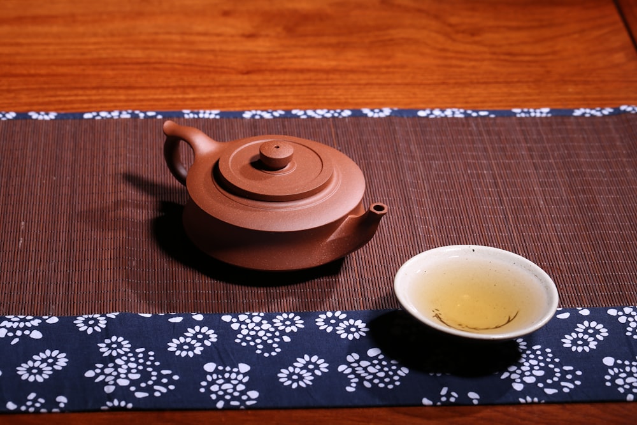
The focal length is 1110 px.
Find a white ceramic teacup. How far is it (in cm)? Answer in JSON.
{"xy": [476, 292], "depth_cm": 56.6}
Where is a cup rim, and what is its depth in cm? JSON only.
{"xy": [489, 252], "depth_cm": 57.4}
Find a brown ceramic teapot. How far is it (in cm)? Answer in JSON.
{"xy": [271, 199], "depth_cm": 57.4}
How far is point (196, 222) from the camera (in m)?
0.600
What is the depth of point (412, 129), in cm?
73.5
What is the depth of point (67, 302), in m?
0.587
